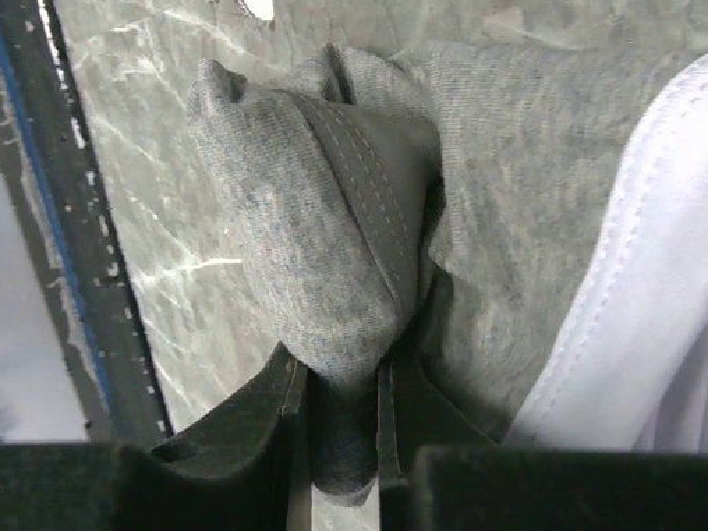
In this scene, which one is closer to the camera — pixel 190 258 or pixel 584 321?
pixel 584 321

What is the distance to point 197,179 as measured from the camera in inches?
8.05

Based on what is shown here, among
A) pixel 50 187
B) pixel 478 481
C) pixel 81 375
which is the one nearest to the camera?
pixel 478 481

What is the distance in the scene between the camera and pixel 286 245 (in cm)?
10.3

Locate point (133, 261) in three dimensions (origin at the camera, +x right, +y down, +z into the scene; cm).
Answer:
(-9.5, -0.2, 26.6)

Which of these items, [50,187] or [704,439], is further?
[50,187]

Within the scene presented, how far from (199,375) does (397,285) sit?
16.9 cm

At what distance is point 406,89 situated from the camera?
4.92 inches

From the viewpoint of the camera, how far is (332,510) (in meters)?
0.213

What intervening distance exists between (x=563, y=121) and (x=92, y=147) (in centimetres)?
22.4

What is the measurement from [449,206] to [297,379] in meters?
0.041

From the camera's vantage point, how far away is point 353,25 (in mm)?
135

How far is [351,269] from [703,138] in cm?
5.6

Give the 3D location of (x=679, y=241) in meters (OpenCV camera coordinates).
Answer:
(0.040, -0.003, 0.073)

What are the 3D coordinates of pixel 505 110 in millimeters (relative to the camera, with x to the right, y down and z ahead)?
(23, -24, 91)

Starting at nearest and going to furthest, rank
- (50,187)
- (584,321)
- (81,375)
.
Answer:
(584,321) → (50,187) → (81,375)

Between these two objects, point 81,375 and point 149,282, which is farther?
point 81,375

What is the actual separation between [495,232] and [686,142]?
3.5cm

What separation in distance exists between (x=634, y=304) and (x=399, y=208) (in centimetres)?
4.4

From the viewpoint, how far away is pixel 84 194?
0.912 ft

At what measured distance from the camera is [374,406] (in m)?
0.120

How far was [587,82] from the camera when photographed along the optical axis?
8.2cm

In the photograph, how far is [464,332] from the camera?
0.378 ft
